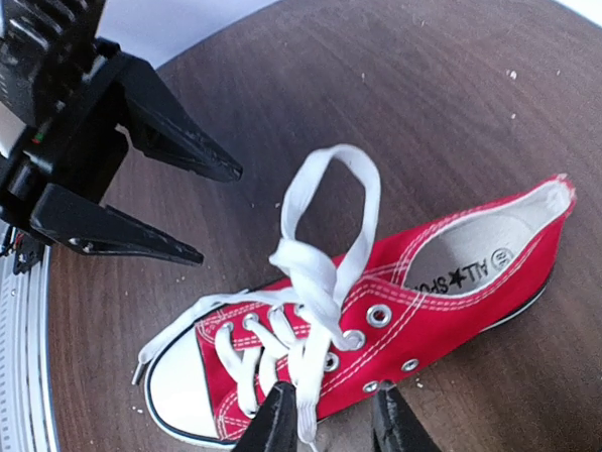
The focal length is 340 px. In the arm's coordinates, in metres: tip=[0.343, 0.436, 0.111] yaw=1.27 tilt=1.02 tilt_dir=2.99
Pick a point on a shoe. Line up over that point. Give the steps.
Shoe: at (361, 319)
Where the gripper would land: (365, 400)
Error right in the picture ≈ 0.004 m
Error up in the picture ≈ 0.033 m
Picture right, in the arm's axes = (cos(yaw), sin(yaw)) = (cos(1.27), sin(1.27)) = (0.296, 0.955)
Picture up, in the arm's axes = (-sin(yaw), cos(yaw)) = (-0.955, 0.296)
Move = error right * picture right + error up * picture up = 0.004 * (0.296, 0.955) + 0.033 * (-0.955, 0.296) = (-0.030, 0.014) m
New position = tip + move = (0.343, 0.436) + (-0.030, 0.014) = (0.313, 0.450) m
Distance to move = sqrt((-0.030)^2 + 0.014^2) = 0.033 m
Already lined up (within 0.02 m)? 0.033 >= 0.02, so no
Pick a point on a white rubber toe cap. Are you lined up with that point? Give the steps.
White rubber toe cap: at (177, 390)
Where the gripper would land: (365, 400)
Error right in the picture ≈ -0.100 m
Error up in the picture ≈ 0.001 m
Picture right, in the arm's axes = (cos(yaw), sin(yaw)) = (cos(1.27), sin(1.27)) = (0.296, 0.955)
Picture up, in the arm's axes = (-sin(yaw), cos(yaw)) = (-0.955, 0.296)
Move = error right * picture right + error up * picture up = -0.100 * (0.296, 0.955) + 0.001 * (-0.955, 0.296) = (-0.031, -0.095) m
New position = tip + move = (0.343, 0.436) + (-0.031, -0.095) = (0.312, 0.341) m
Distance to move = sqrt((-0.031)^2 + (-0.095)^2) = 0.100 m
Lined up (within 0.02 m)? 0.100 >= 0.02, so no
